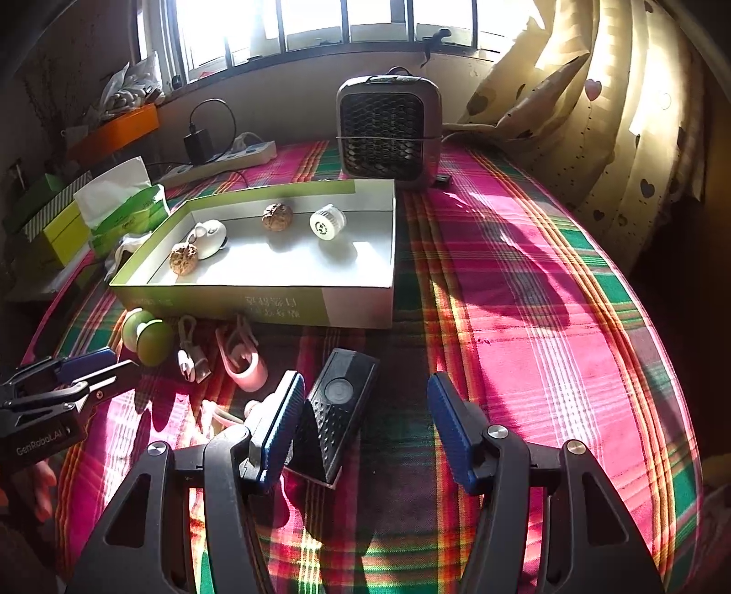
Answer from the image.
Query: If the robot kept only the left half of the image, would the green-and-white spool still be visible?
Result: yes
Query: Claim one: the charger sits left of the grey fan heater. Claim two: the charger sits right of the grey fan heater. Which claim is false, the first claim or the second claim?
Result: the second claim
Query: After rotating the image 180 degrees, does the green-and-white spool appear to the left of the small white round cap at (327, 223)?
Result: no
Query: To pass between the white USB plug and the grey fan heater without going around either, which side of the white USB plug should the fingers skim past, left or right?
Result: right
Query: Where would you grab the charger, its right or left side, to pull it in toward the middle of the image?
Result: right
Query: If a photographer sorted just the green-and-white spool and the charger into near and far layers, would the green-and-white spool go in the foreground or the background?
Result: the foreground
